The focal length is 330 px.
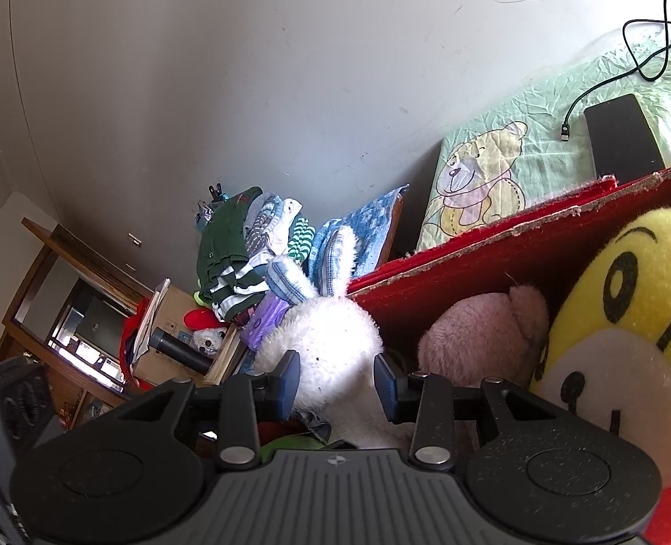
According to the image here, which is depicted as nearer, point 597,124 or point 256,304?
point 597,124

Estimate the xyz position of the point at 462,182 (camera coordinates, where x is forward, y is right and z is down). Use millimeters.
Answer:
(415, 170, -121)

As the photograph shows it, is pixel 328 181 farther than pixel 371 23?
Yes

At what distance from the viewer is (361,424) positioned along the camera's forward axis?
0.483 feet

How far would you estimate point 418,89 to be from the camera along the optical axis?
48.8 cm

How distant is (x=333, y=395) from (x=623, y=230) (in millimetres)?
142

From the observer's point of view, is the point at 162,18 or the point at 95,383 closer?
the point at 162,18

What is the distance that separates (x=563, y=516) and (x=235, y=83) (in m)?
0.737

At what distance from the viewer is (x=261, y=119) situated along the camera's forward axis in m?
0.649

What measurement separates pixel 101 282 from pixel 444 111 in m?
1.801

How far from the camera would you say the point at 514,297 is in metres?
0.135

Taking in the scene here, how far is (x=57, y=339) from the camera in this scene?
308.1 centimetres

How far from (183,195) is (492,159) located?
0.947 m

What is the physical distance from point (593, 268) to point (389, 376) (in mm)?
81

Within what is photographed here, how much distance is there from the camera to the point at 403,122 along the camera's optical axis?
554 mm

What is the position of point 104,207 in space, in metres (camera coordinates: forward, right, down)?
(1.327, -1.131, -0.320)

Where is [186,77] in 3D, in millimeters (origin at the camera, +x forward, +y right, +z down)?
(594, -331, -433)

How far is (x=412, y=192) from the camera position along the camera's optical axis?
0.683 metres

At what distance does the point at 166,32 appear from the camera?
19.40 inches

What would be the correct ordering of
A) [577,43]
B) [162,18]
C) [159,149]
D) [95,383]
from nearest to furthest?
[577,43]
[162,18]
[159,149]
[95,383]

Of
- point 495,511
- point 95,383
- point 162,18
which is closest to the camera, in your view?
point 495,511

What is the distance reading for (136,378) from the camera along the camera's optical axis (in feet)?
3.329

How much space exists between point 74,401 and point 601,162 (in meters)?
2.876
